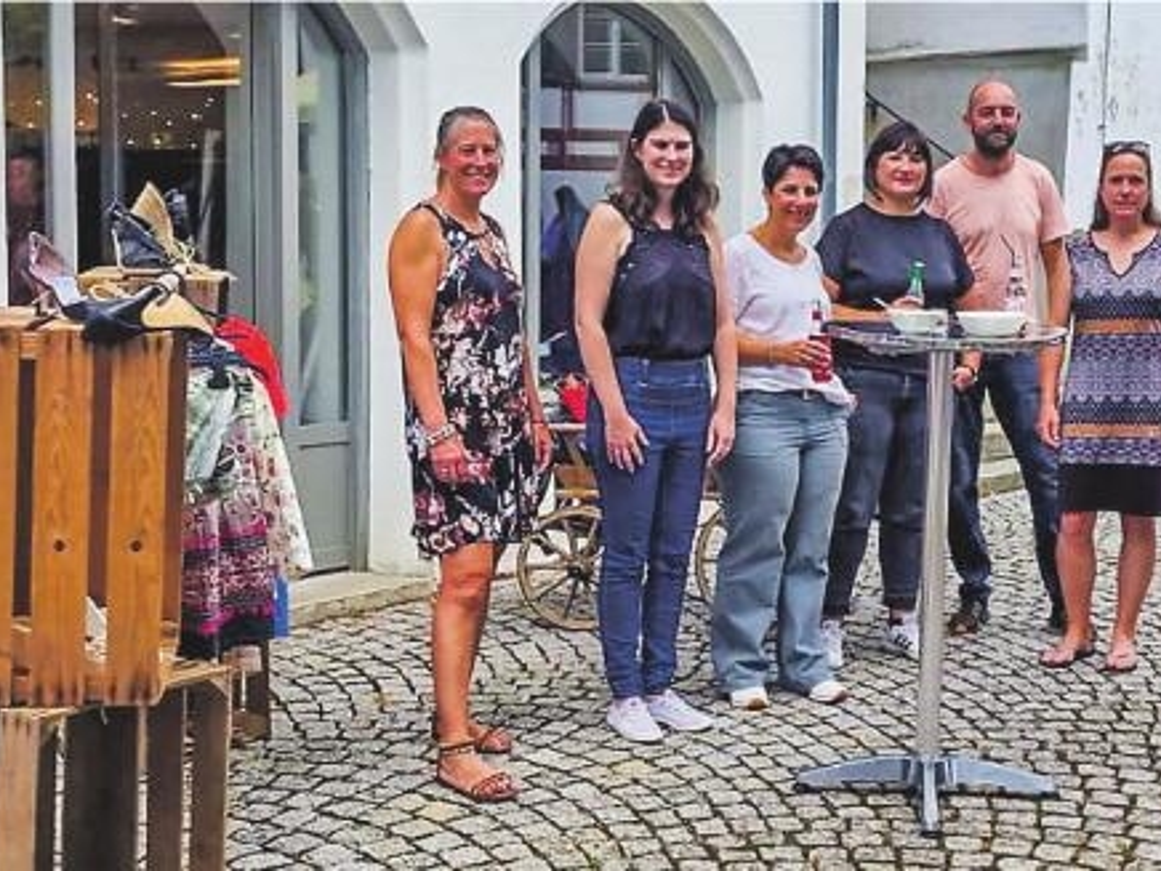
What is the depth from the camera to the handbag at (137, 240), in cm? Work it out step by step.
Opposite edges: (115, 204), (153, 269)
Real size across the view ≈ 18.9 cm
Size in the image = √((153 - 115)² + (269 - 204)²) = 75 px
Focal length ≈ 2160 px
Distance = focal length × real size / size in the image = 2160 × 18.9 / 75 = 544.3 cm
